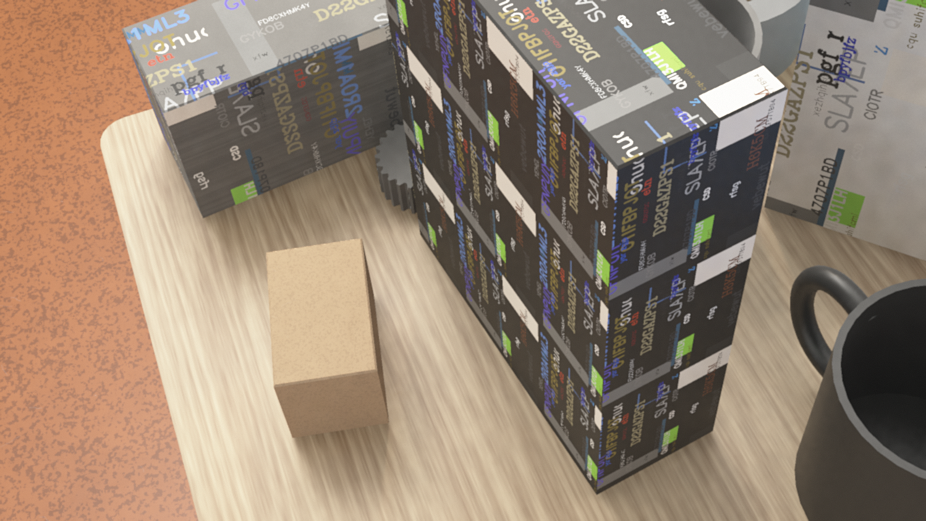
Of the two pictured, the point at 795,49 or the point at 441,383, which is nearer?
the point at 441,383

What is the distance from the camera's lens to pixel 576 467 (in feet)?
1.690

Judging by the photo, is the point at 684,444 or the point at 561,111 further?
the point at 684,444

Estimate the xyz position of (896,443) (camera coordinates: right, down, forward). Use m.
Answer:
(0.181, 0.076, 0.508)

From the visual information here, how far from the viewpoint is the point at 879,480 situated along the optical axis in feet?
1.406

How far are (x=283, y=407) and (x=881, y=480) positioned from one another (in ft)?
0.776

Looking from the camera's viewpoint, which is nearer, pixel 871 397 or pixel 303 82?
pixel 871 397

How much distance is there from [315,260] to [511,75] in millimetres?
180

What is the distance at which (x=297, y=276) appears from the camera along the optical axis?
0.527m

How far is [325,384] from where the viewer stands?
499 mm

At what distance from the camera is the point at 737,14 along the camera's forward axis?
541 millimetres

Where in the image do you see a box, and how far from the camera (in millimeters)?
(325, 339), 507 millimeters

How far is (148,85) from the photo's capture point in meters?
0.561

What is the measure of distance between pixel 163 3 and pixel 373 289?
1.294 metres

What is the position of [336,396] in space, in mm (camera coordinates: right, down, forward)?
(-53, 57, 508)

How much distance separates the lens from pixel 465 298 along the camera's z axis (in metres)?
0.564

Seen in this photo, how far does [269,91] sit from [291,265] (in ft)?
0.292

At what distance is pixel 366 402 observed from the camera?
516mm
